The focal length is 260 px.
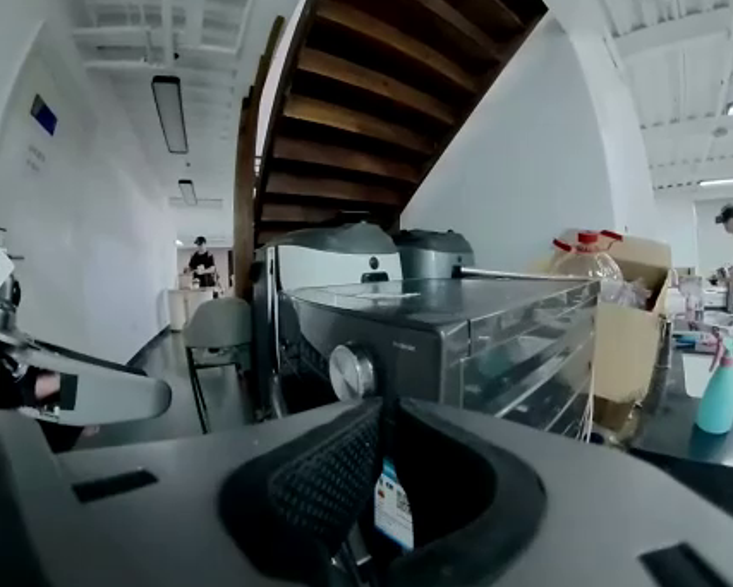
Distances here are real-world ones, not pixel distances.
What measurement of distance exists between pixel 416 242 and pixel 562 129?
1.13 metres

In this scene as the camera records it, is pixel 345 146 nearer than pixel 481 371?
No

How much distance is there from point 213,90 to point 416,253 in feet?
7.63

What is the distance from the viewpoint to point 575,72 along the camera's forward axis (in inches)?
36.22

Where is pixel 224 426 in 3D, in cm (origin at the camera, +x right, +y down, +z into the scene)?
(-87.4, 81.5, 141.2)

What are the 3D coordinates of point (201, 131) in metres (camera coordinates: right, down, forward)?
(-1.902, -1.784, 2.367)

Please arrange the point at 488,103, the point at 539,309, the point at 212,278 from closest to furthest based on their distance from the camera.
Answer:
1. the point at 539,309
2. the point at 488,103
3. the point at 212,278

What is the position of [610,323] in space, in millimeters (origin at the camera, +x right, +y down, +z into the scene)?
(601, 86, 485)

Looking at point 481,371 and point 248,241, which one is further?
point 248,241

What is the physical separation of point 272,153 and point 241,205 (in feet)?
1.85

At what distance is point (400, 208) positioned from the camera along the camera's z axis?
2.23 m

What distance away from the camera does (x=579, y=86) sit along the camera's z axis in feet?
3.06

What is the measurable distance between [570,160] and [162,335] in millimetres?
5253

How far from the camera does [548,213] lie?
1.26m

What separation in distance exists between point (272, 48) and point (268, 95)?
0.32 meters

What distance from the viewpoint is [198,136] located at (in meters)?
2.45

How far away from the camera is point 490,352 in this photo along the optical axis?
8.17 inches

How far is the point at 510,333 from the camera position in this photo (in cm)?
22.5

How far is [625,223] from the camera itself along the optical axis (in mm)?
1027

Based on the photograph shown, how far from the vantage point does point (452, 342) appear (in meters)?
0.18

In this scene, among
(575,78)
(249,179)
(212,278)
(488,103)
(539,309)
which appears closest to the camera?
(539,309)

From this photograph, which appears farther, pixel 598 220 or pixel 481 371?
pixel 598 220

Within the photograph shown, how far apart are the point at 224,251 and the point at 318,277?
4.35m
